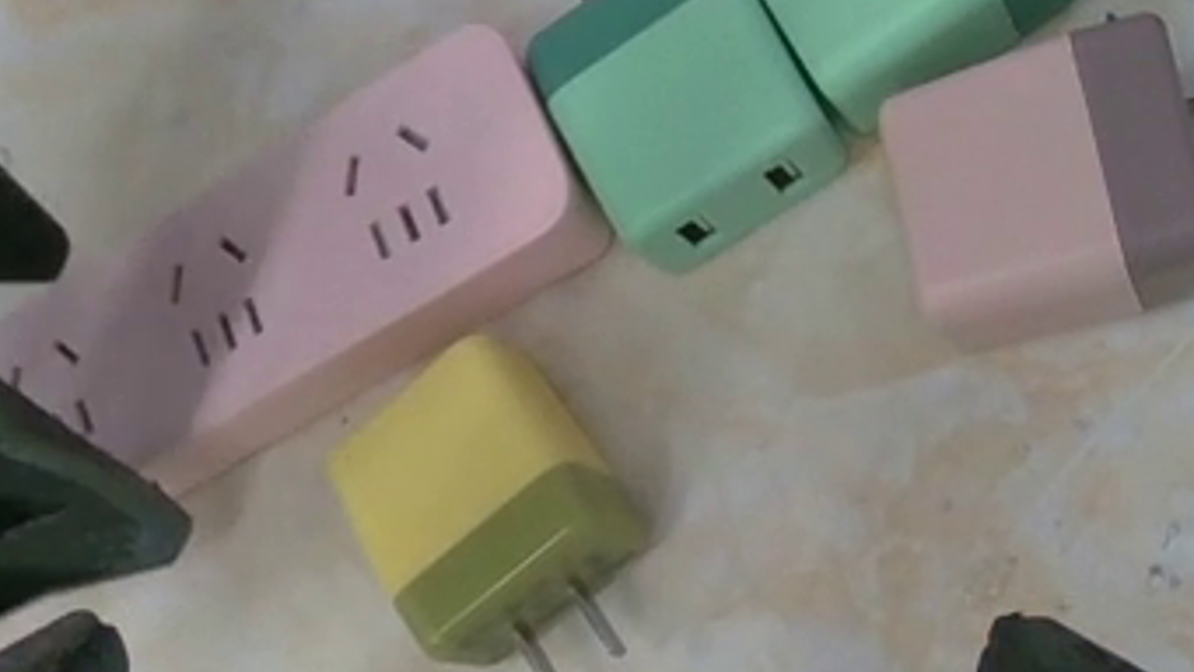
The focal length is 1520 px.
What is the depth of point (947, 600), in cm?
25.0
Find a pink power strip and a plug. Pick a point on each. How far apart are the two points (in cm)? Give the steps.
Pink power strip: at (390, 229), depth ≈ 27.4 cm
Plug: at (495, 512), depth ≈ 25.6 cm
Offset across the image ≈ 5.4 cm
Depth offset = 27.4 - 25.6 = 1.8 cm
Total distance = sqrt(offset across the image^2 + depth offset^2) = sqrt(5.4^2 + 1.8^2) = 5.7 cm
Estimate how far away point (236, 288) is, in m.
0.285
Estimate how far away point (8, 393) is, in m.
0.228
